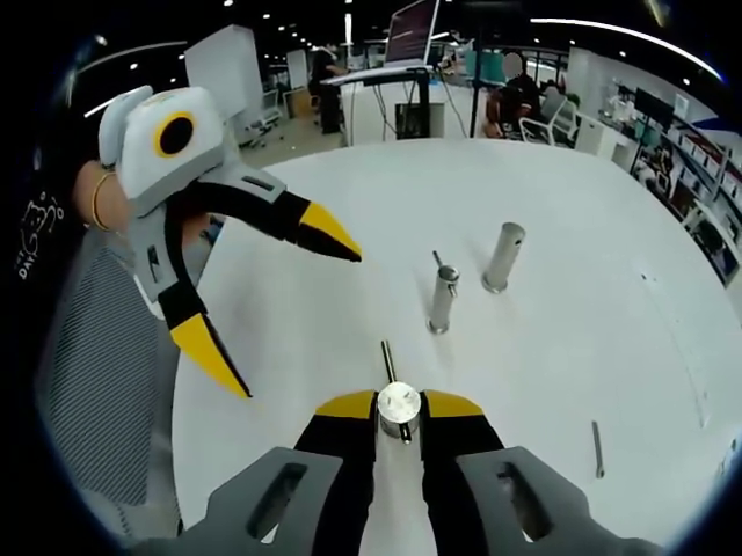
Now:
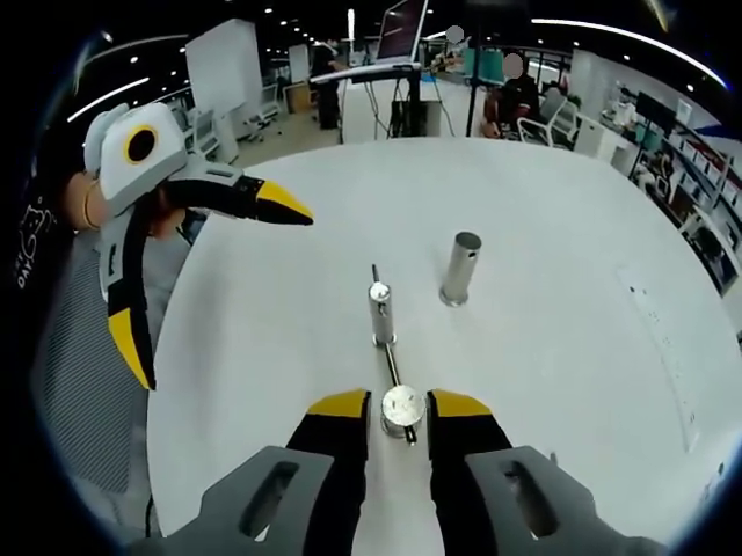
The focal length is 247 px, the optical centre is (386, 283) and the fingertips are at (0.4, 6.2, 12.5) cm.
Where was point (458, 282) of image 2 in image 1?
[501, 268]
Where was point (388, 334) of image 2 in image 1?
[445, 318]
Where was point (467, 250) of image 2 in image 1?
[514, 237]
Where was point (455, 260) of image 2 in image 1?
[501, 246]
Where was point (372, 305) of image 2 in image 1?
[440, 287]
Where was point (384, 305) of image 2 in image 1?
[453, 286]
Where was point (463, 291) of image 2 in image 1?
[504, 278]
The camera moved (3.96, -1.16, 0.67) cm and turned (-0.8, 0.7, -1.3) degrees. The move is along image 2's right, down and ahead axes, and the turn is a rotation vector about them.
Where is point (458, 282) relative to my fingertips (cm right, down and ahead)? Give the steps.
In image 1: (501, 268)
Lens distortion: too large to triangulate
Depth ≈ 18.7 cm
Right of the camera ≈ 5.6 cm
Down from the camera ≈ -0.1 cm
Offset = (right, down, depth) - fingertips = (5.6, -0.1, 18.7) - (0.4, 6.2, 12.5) = (5.2, -6.3, 6.2) cm
Is that point where the fingertips would close? no
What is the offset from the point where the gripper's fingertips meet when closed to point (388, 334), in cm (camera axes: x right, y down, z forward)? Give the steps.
In image 1: (445, 318)
Lens distortion: small
Without the rotation = (445, 318) rotated by (0.8, -0.7, 1.3) degrees = (441, 316)
Parallax in x = 441 - 388 = 53 px
Pixels from centre = 441 - 386 = 55 px
Depth = (focal length · move right - pixels from centre · move ahead) / parallax = (247 · 3.96 - 55 · 0.67) / 53 = (978.12 - 36.85) / 53 = 941.27 / 53 = 17.8 cm
Right of the camera = (x - centre x) · depth / focal length = (388 - 386) · 17.8 / 247 = 0.1 cm
Down from the camera = (y - centre y) · depth / focal length = (334 - 283) · 17.8 / 247 = 3.7 cm
Offset = (right, down, depth) - fingertips = (0.1, 3.7, 17.8) - (0.4, 6.2, 12.5) = (-0.3, -2.5, 5.3) cm
Is that point where the fingertips would close? no
